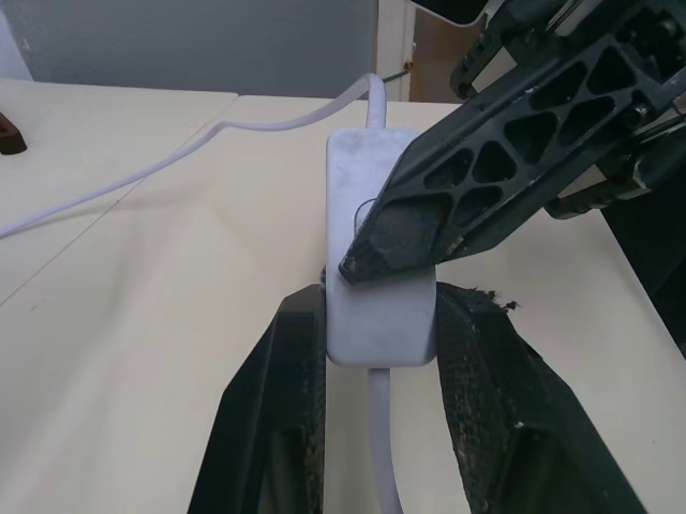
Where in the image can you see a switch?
(381, 321)
